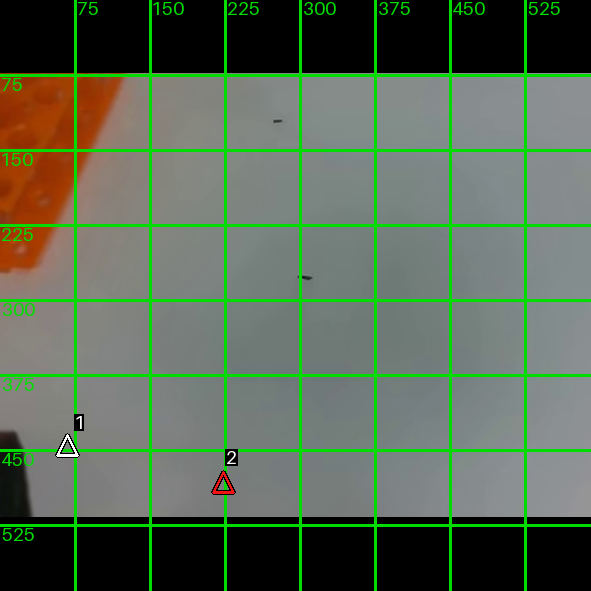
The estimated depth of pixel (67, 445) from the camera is 40.7 centimeters.
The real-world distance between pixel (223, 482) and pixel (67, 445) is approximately 7.5 centimeters.
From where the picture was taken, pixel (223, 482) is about 39.5 centimeters away.
